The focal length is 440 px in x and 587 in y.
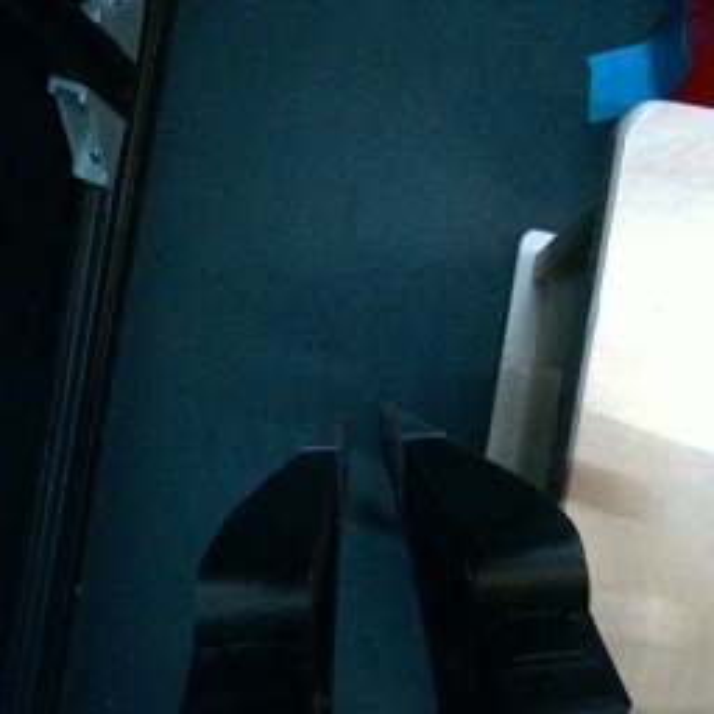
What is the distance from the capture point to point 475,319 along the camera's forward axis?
0.235 m

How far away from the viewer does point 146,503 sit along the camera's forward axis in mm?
263

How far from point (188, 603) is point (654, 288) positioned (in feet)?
0.855

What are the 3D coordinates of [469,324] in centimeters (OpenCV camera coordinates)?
(6.1, -1.4, 23.6)

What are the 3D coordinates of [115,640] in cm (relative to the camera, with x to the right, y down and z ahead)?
(-14.8, 13.0, 26.5)

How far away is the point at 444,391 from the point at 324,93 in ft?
0.472

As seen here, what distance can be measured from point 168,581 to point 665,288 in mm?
269

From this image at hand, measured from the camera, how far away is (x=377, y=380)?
242 millimetres

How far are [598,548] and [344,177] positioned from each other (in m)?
0.190

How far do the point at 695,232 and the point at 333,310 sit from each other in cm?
16.9

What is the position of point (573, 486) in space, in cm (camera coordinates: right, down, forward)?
(5.6, 2.5, 11.3)

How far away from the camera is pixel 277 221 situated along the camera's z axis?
252mm

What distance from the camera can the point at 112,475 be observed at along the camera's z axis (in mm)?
266

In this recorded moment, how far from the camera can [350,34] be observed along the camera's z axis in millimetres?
247

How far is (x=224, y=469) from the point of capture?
255 mm

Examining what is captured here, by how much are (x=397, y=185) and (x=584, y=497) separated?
16.7cm

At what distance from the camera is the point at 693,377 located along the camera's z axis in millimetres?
110

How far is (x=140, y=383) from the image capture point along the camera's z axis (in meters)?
0.264
